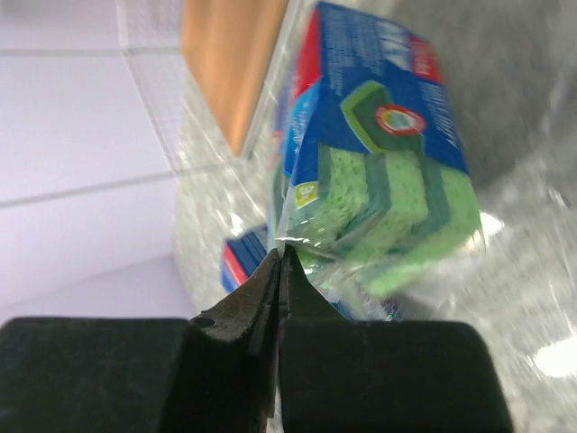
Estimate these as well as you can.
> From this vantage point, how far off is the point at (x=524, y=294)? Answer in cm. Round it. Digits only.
18
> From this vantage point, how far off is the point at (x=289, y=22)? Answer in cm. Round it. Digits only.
27
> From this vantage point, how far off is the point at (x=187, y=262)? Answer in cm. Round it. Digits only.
83
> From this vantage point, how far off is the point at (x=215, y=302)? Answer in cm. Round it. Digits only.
70
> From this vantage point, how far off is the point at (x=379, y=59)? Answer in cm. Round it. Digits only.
16
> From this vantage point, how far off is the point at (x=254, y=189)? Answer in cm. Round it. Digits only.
41
